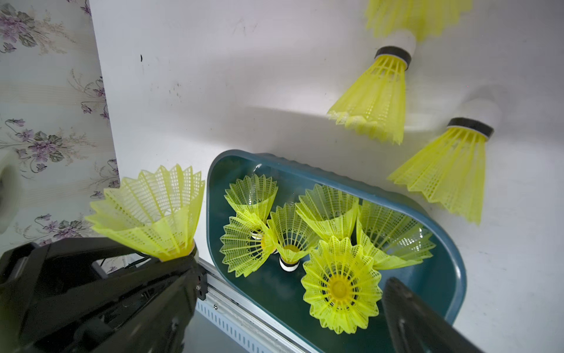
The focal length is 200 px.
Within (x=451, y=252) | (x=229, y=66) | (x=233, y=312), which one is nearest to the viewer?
(x=451, y=252)

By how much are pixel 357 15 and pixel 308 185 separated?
0.160 meters

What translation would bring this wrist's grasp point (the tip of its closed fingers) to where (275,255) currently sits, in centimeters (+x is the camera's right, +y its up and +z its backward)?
(-1.1, -5.5, -18.7)

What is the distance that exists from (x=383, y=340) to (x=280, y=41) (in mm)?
310

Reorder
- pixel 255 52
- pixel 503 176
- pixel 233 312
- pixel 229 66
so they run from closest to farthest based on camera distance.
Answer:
pixel 503 176 → pixel 255 52 → pixel 229 66 → pixel 233 312

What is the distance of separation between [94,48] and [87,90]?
10.0 centimetres

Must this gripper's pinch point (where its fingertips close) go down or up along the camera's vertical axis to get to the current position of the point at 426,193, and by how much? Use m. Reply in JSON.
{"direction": "up", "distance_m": 0.040}

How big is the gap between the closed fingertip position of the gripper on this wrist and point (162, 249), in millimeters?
89

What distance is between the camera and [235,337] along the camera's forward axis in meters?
0.387

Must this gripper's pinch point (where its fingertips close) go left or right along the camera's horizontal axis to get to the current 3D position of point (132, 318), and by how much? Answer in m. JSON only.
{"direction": "left", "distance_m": 0.054}

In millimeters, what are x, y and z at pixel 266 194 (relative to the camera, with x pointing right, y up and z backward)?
(-20, -22, -251)

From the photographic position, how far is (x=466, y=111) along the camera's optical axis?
0.138 m

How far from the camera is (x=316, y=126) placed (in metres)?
0.217

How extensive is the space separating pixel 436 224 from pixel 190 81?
13.57 inches

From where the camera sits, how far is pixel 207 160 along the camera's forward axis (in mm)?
322

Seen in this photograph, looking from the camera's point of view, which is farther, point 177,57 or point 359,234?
point 177,57

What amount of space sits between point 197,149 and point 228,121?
8.8cm

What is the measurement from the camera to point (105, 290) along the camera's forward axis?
113 mm

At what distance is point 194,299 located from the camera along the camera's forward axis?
10.1cm

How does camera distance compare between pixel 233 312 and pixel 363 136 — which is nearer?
pixel 363 136

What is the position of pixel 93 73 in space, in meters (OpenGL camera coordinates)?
(-0.479, 0.241, -0.499)

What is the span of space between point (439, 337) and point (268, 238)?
17.5cm

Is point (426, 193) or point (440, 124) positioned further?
point (440, 124)

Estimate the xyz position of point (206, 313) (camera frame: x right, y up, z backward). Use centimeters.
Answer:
(-16.3, -27.5, -42.2)

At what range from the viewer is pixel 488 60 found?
0.143 metres

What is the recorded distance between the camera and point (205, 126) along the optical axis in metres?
0.310

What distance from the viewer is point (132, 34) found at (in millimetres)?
365
